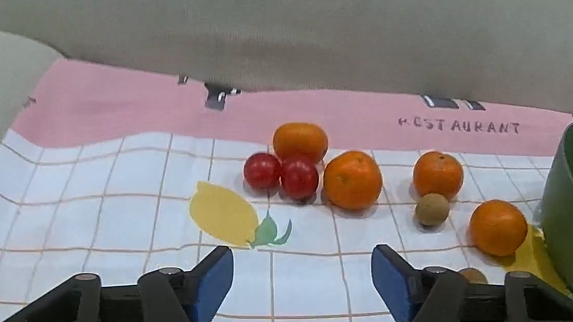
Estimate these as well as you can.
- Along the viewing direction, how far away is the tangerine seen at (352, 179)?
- Maybe 284 mm.
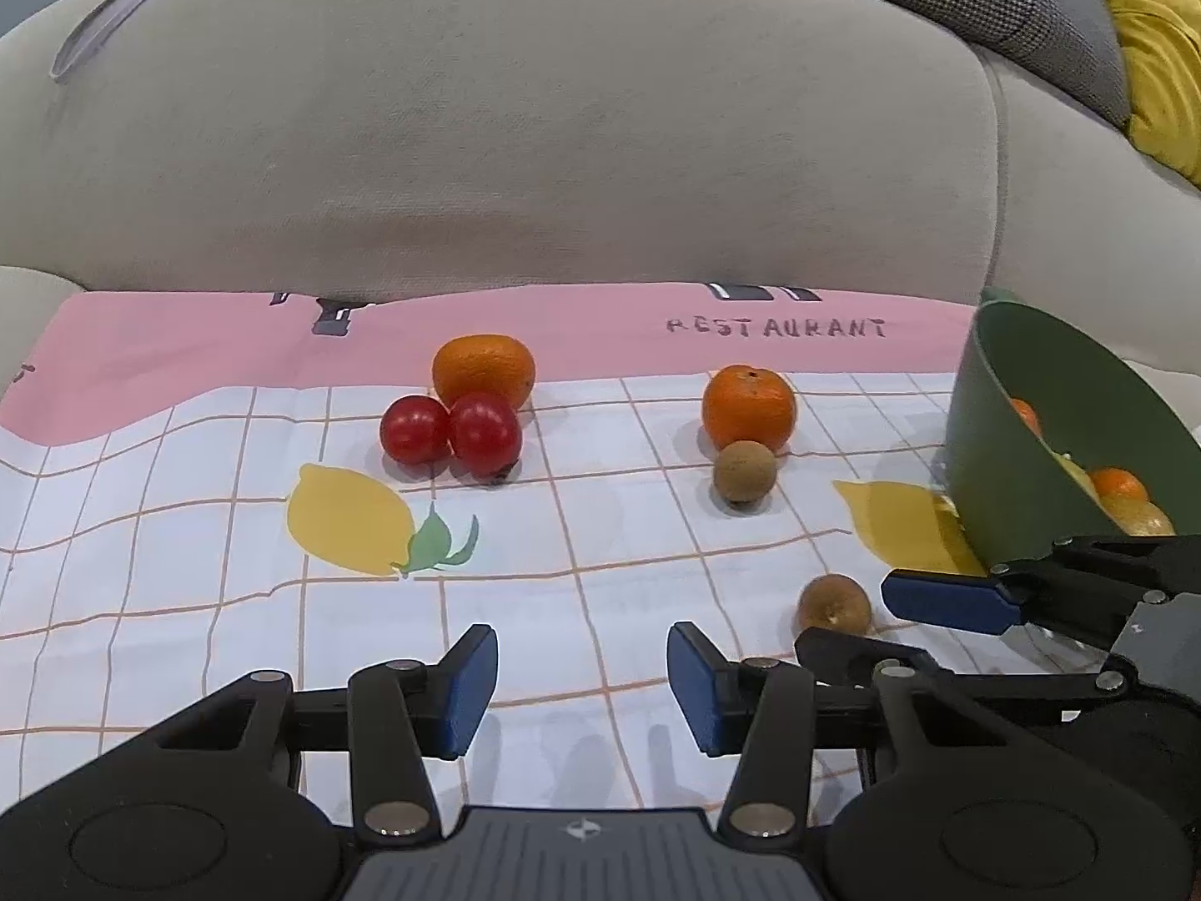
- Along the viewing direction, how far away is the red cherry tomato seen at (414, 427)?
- Maybe 245 mm.
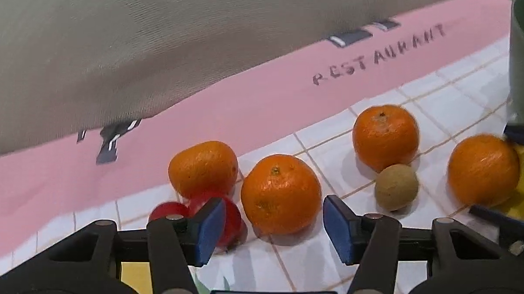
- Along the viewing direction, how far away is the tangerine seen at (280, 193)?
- Maybe 168 mm.
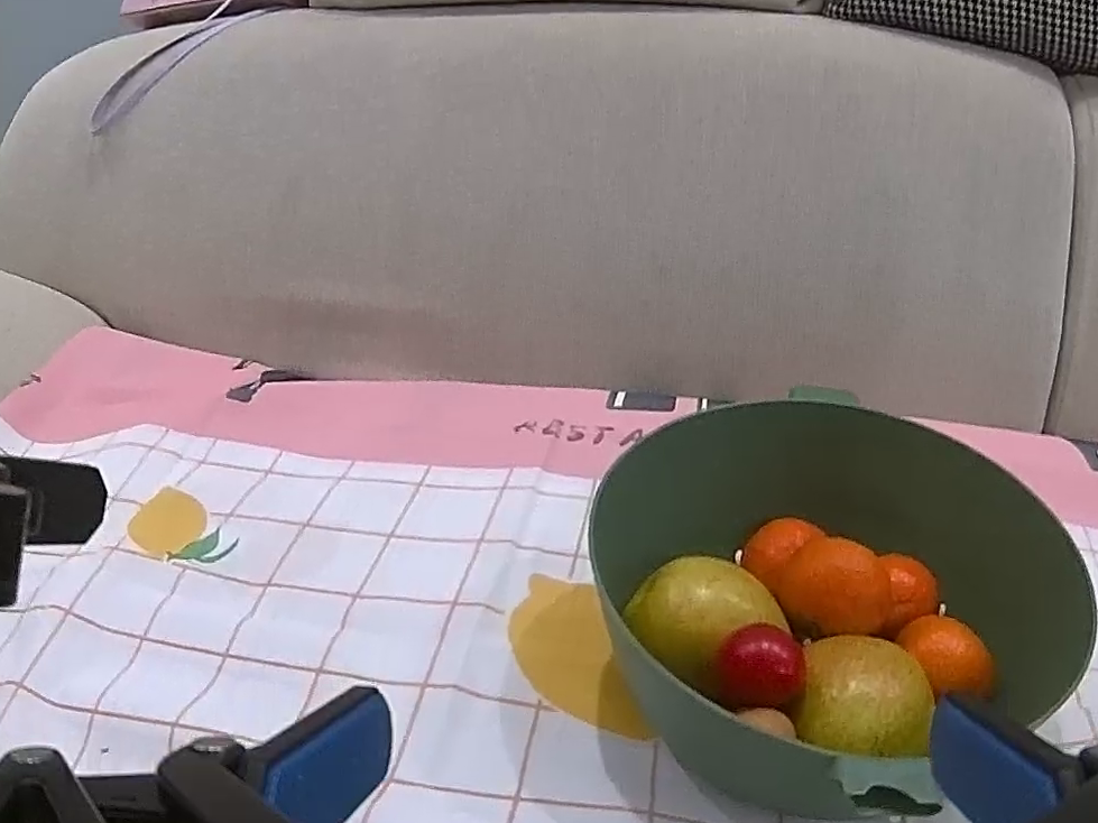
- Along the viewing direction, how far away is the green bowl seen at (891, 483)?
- Maybe 385 mm.
